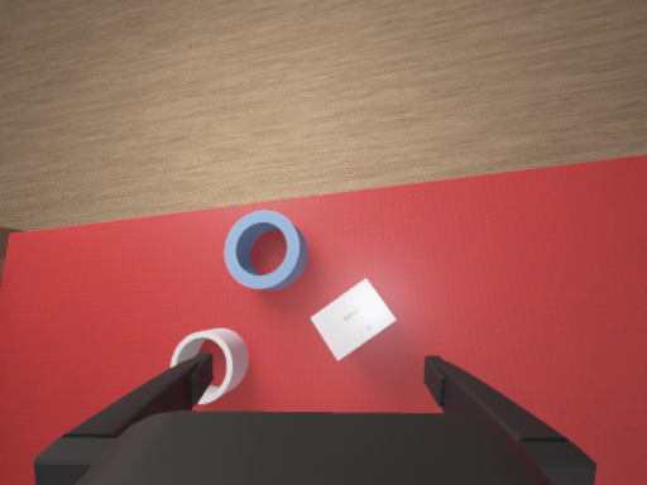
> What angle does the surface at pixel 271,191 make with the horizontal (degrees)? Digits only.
0
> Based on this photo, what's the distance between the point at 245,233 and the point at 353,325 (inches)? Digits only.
8.0
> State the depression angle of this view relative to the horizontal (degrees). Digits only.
75
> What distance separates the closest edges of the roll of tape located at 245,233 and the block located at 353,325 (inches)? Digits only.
2.5
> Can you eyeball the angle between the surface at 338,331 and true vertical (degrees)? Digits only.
90
